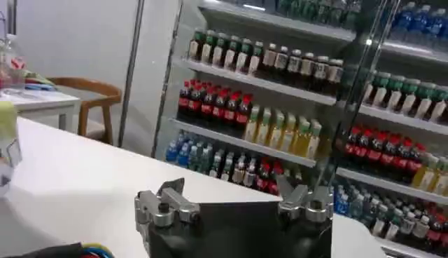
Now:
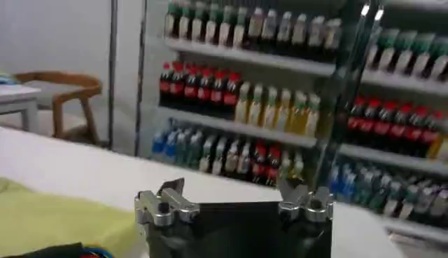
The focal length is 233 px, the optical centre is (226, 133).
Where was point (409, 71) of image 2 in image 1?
[399, 108]
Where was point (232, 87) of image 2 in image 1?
[244, 108]
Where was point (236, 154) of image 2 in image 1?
[242, 168]
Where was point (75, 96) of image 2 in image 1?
[99, 104]
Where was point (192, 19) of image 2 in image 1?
[214, 47]
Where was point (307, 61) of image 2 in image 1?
[312, 91]
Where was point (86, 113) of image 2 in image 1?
[105, 120]
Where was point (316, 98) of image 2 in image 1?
[318, 124]
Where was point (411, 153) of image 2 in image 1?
[399, 180]
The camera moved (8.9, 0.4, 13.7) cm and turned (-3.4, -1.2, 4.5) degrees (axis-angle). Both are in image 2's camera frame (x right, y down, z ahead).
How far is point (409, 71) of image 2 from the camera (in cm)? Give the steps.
In image 1: (399, 108)
Lens distortion: small
With the camera's turn undone = (399, 108) rotated by (3.4, 1.2, -4.5) degrees = (405, 79)
Parallax in y = 79 - 71 = 8 px, too small to triangulate
Depth by eye ≈ 106.8 cm
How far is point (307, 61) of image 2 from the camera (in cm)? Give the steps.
In image 1: (312, 91)
Lens distortion: small
With the camera's turn undone = (312, 91) rotated by (3.4, 1.2, -4.5) degrees = (315, 69)
Parallax in x = 315 - 307 = 8 px, too small to triangulate
Depth by eye ≈ 110.0 cm
